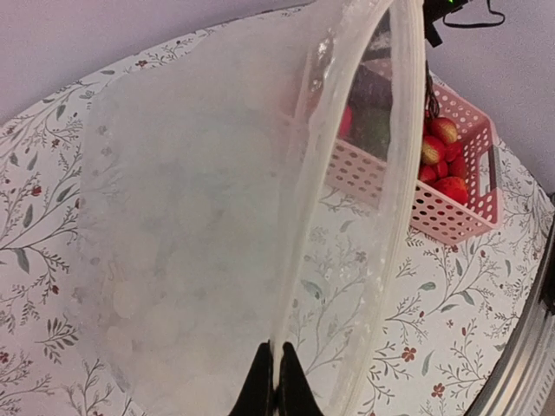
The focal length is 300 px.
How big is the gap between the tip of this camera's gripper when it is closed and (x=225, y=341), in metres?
0.18

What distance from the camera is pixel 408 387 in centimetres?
25.0

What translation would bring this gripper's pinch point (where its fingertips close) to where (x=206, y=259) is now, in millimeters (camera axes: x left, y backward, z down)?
(68, -193, 4)

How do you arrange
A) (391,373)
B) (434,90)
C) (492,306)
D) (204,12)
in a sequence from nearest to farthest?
(391,373) → (492,306) → (434,90) → (204,12)

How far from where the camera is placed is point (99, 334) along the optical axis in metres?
0.23

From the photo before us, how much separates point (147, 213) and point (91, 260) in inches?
3.16

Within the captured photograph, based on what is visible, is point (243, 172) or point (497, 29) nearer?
point (243, 172)

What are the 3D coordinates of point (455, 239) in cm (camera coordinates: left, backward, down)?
(-21.8, -31.0, 4.3)

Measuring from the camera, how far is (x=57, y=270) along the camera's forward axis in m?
0.25

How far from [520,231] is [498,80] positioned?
31.6cm

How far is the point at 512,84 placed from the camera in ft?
1.42

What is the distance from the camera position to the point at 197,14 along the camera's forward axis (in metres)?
0.46

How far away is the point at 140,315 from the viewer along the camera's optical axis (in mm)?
250

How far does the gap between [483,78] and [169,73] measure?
0.60m

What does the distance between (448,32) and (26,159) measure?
78.7 centimetres

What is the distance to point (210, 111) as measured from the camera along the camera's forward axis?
1.207 feet

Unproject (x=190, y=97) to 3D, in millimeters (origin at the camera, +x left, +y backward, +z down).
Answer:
(116, -379, -147)

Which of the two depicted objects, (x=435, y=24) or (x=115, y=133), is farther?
(x=435, y=24)

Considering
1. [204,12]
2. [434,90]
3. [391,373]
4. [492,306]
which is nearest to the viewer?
[391,373]

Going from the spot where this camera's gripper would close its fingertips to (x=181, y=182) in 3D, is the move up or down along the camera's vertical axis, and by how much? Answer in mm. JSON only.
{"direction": "up", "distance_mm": 76}

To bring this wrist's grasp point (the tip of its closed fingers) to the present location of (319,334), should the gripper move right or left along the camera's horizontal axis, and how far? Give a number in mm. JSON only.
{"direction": "right", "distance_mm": 44}

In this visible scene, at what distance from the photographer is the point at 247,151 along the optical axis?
339 mm

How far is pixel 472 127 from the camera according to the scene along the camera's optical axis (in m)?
0.37

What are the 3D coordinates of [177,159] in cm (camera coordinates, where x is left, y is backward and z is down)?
(11.5, -33.3, -5.3)

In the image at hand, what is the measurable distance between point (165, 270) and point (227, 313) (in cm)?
7.5

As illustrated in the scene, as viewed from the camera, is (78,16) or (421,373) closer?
(421,373)

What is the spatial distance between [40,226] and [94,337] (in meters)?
0.15
